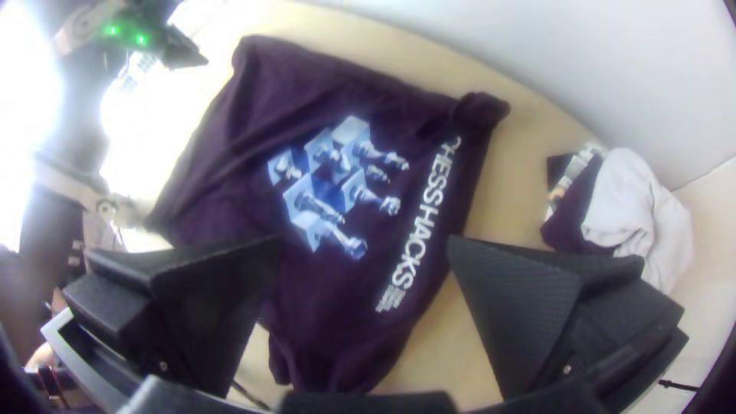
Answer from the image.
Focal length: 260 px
the spot at pixel (410, 144) to the spot at pixel (328, 272) straight line (inches) = 8.8
nearer to lens (the spot at pixel (244, 61) / the spot at pixel (443, 219)) = spot at pixel (443, 219)
lens-to-spot at pixel (588, 131) distance (inches) = 15.7
depth to the spot at pixel (410, 144) (inches) = 15.5
the spot at pixel (277, 354) camera range (inches) = 11.9
the spot at pixel (421, 20) distance from viewpoint (inches) = 21.5
viewer distance to the spot at pixel (328, 272) (inches) = 13.7
